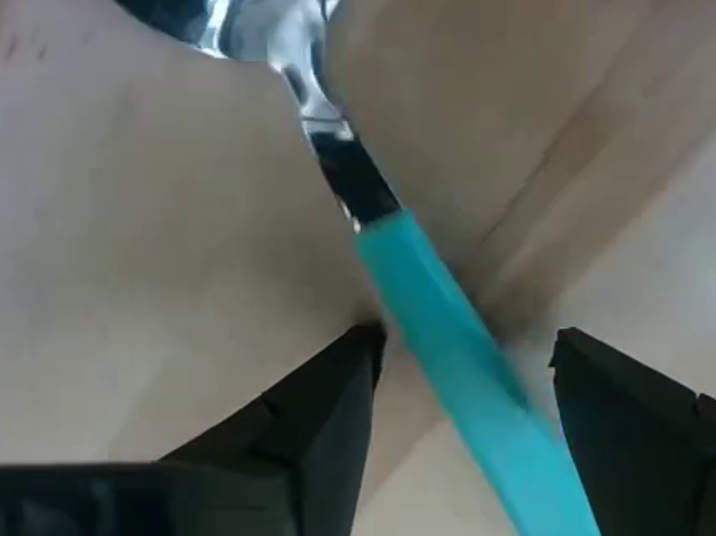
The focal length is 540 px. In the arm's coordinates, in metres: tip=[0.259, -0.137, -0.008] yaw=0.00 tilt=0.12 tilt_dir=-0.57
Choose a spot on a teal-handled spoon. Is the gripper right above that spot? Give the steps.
Teal-handled spoon: pixel (392, 284)
Going straight down, the gripper lands at: (477, 360)
Gap right in the picture ≈ -0.016 m
Gap up in the picture ≈ 0.017 m
Picture right, in the arm's axes = (cos(yaw), sin(yaw)) = (cos(0.00), sin(0.00)) = (1.000, 0.000)
Picture up, in the arm's axes = (-sin(yaw), cos(yaw)) = (0.000, 1.000)
Move = gap right × picture right + gap up × picture up = -0.016 × (1.000, 0.000) + 0.017 × (0.000, 1.000) = (-0.016, 0.017) m
Target = tip + move = (0.259, -0.137) + (-0.016, 0.017) = (0.243, -0.120) m
Length of the move = √((-0.016)² + 0.017²) = 0.023 m
Lined up (within 0.02 m)? 0.023 ≥ 0.02, so no
